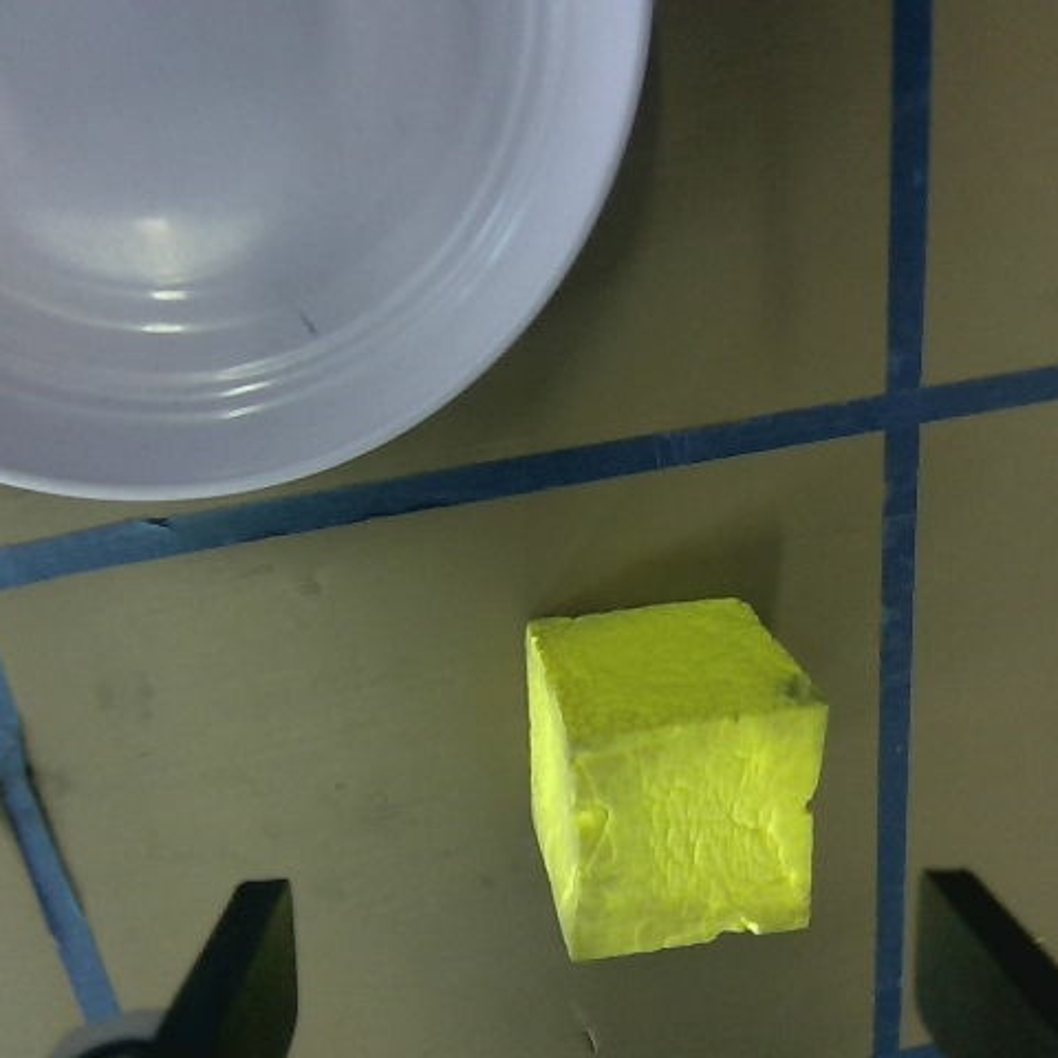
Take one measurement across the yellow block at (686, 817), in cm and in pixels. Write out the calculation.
Physical size ≈ 8.3 cm
Opposite edges: (660, 604), (702, 943)
Size in the image = √((702 - 660)² + (943 - 604)²) = 342 px
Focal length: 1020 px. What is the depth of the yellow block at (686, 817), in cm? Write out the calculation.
Depth = focal length × physical size / size in the image = 1020 × 8.3 / 342 = 24.8 cm
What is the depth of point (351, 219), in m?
0.224
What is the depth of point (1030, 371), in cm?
26.8
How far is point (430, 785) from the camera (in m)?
0.283
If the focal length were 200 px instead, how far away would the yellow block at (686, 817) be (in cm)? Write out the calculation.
Depth = focal length × physical size / size in the image = 200 × 8.3 / 342 = 4.9 cm
